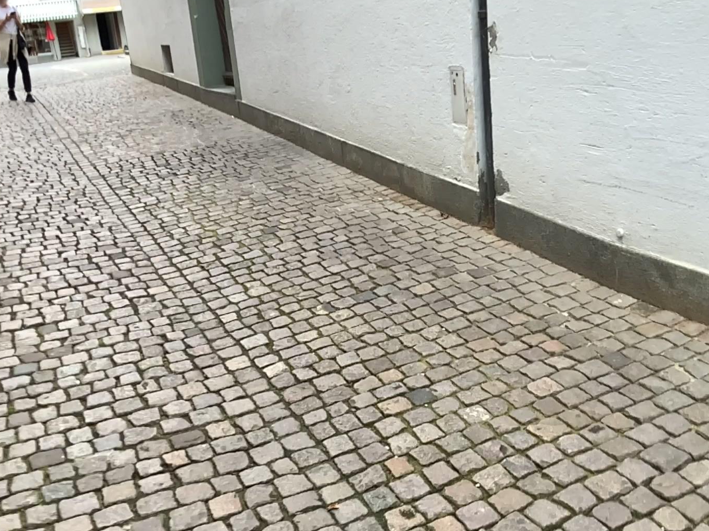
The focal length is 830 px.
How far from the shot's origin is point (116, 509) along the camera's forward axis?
2.30m

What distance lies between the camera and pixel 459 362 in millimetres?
2954

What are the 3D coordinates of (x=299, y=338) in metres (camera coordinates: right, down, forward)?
(-0.22, 0.29, 3.28)

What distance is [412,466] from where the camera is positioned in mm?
2402

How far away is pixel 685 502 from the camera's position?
2126mm

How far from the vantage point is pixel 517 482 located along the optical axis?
2.28 meters

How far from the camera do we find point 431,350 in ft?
10.0

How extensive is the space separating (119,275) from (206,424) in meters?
1.62

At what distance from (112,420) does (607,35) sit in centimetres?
227

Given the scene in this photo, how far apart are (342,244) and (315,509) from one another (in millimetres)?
2122

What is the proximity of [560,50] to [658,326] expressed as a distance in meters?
1.18

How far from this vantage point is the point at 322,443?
257 cm

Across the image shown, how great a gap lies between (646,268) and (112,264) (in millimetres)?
2621

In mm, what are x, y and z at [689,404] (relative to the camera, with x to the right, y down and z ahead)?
(1002, 416, 2521)

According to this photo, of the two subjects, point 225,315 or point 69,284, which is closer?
point 225,315

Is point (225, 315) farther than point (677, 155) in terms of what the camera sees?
Yes

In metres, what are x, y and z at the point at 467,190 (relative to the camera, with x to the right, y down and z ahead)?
(0.59, -0.39, 4.32)

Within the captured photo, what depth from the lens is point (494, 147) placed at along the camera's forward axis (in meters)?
4.00

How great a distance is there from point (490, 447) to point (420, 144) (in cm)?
258

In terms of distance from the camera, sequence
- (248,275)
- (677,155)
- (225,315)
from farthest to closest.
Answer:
(248,275) > (225,315) > (677,155)

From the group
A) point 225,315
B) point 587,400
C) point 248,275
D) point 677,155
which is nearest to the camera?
point 587,400

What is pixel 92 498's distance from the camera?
2.36 meters
